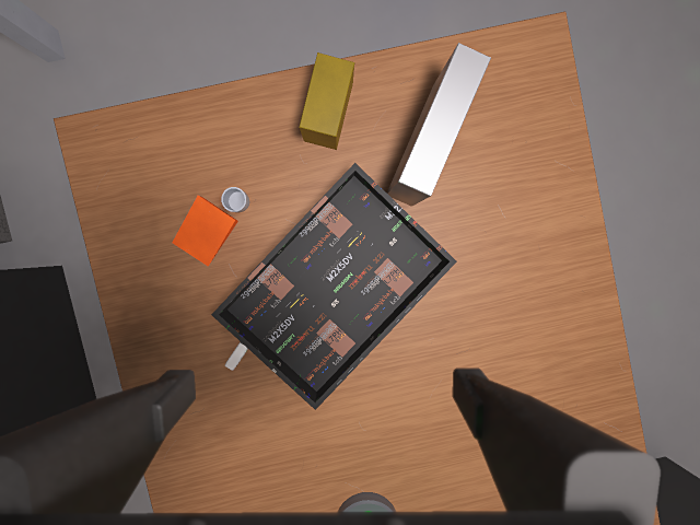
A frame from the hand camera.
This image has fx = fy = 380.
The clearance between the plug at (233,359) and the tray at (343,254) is 0.005 metres.
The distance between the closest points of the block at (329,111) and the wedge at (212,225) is 0.140 metres.
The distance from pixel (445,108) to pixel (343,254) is 0.220 metres.
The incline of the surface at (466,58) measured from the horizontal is 0 deg.
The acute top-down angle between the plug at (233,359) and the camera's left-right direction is 56 deg.
